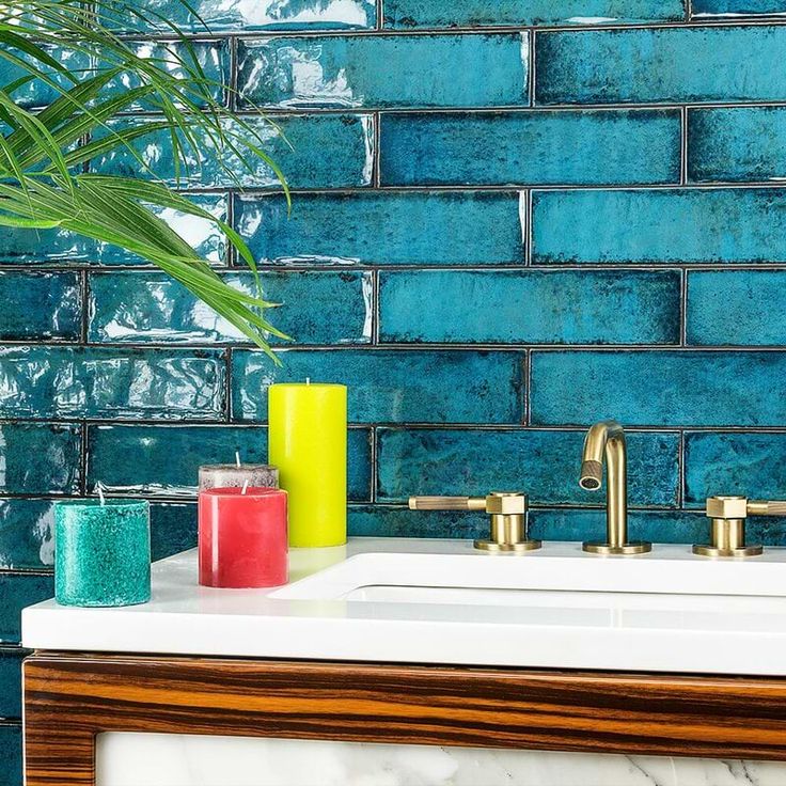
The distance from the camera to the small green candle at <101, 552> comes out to 4.7 feet.
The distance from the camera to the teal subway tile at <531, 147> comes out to 6.0 feet.
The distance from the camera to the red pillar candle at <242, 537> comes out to 5.0 feet.
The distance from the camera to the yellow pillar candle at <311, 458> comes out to 5.6 feet.
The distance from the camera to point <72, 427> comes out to 6.2 feet.
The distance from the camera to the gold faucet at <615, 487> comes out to 5.7 feet.
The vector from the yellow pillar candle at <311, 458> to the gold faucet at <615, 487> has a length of 1.0 feet.
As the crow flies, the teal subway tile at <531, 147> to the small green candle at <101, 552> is 2.1 feet.
